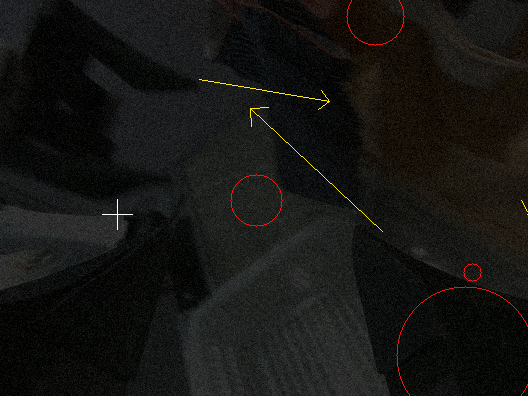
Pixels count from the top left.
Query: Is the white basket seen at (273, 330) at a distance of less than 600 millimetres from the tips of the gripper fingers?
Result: yes
